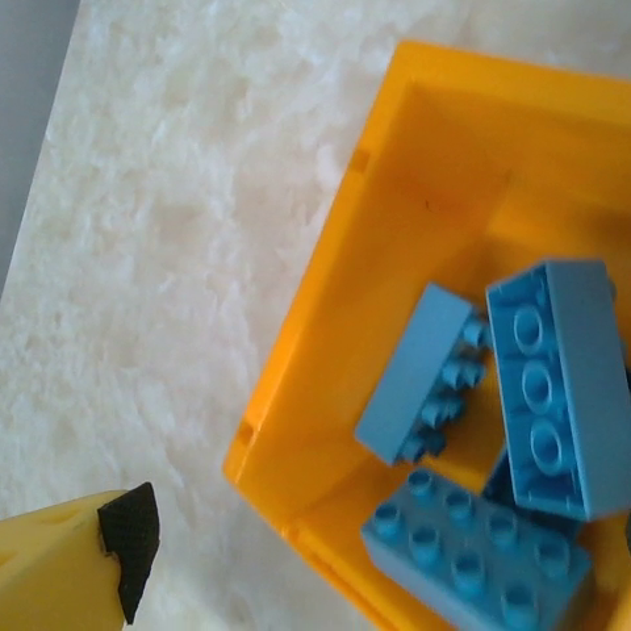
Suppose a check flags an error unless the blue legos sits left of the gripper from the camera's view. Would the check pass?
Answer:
No
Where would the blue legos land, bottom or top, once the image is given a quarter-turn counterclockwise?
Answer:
Top
